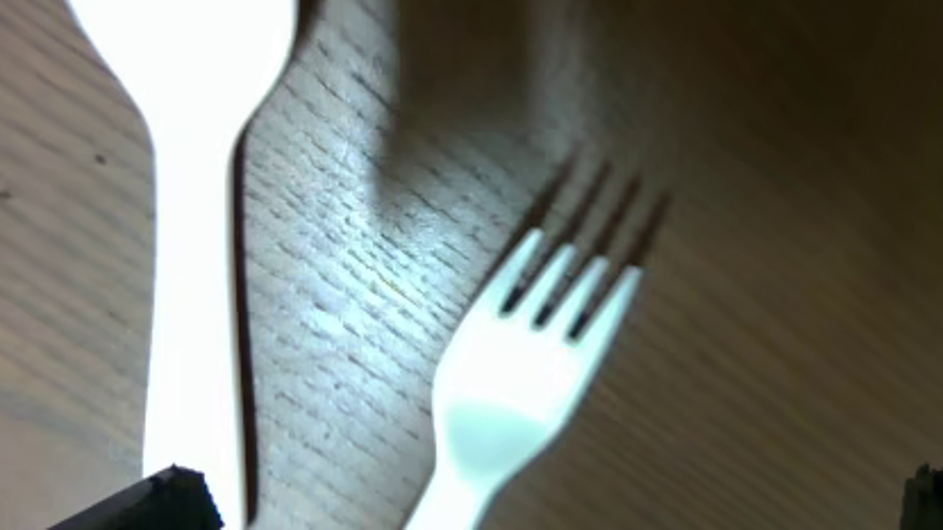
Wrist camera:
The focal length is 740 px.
- lateral correction for the spoon handle seen at column 194, row 381: left: 7 cm
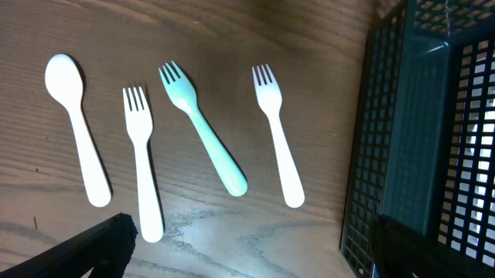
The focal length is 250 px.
- lateral correction for the black basket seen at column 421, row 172: right: 20 cm
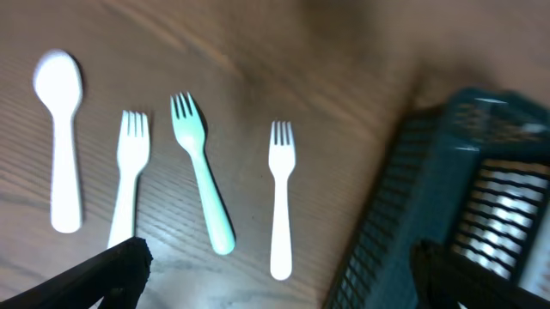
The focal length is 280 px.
- lateral correction for the white spoon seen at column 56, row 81: left: 19 cm
